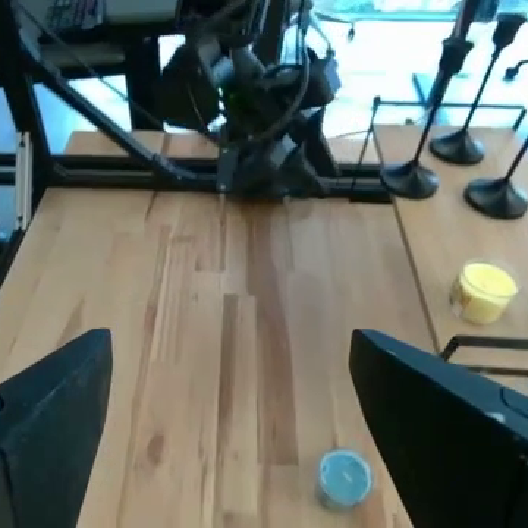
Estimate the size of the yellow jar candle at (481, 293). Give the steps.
Actual span ≈ 6.0 cm
Edge pixels: (467, 321), (497, 265)
Span in the image = √((497 − 467)² + (321 − 265)²) = 64 px
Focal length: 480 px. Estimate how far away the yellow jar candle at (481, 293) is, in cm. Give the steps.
Distance from the camera = focal length × actual span ÷ span in the image = 480 × 6.0 ÷ 64 = 45.0 cm
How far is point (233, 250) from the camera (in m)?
0.723
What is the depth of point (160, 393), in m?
0.561
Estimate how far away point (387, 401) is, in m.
0.090
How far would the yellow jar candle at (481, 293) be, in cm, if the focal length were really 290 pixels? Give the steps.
Distance from the camera = focal length × actual span ÷ span in the image = 290 × 6.0 ÷ 64 = 27.2 cm
